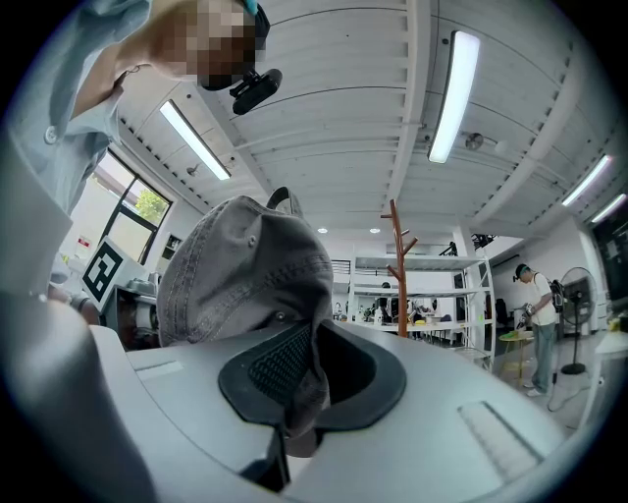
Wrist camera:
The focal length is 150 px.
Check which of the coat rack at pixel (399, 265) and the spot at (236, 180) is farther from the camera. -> spot at (236, 180)
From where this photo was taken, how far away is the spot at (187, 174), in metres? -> 2.098
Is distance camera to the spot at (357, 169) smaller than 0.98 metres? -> no
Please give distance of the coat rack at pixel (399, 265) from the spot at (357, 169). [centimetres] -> 170.3
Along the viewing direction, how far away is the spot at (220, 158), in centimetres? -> 178.2
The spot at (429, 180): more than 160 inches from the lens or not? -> no
